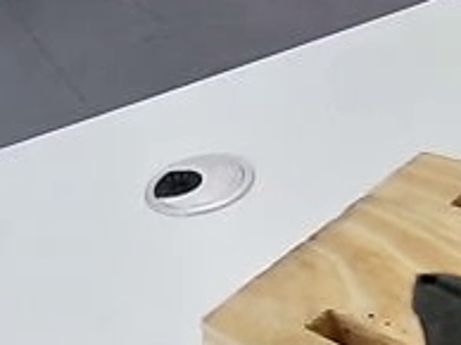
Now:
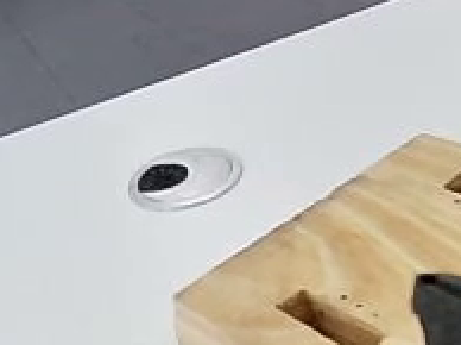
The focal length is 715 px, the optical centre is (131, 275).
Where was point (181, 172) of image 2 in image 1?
[196, 179]
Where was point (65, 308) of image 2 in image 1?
[86, 308]
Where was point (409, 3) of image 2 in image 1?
[419, 14]
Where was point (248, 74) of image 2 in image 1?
[261, 83]
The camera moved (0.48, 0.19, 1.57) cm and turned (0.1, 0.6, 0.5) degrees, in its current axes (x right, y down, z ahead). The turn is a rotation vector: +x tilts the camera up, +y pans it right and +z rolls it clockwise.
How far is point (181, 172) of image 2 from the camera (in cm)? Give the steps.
In image 1: (196, 179)
Lens distortion: small
Corrected for the turn = (196, 179) rotated by (-0.1, -0.6, -0.5) degrees = (188, 180)
Parallax in y = 180 - 172 = 8 px, too small to triangulate
Depth: about 38.0 cm
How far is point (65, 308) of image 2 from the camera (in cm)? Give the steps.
In image 1: (86, 308)
Lens distortion: small
Corrected for the turn = (86, 308) rotated by (-0.1, -0.6, -0.5) degrees = (79, 310)
Parallax in x = 79 - 65 = 14 px
Pixels from centre = 79 - 131 = -52 px
Depth = (focal length * move right - pixels from centre * move ahead) / parallax = (715 * 0.48 - (-52) * 1.57) / 14 = (343.2 - (-81.64)) / 14 = 424.84 / 14 = 30.3 cm
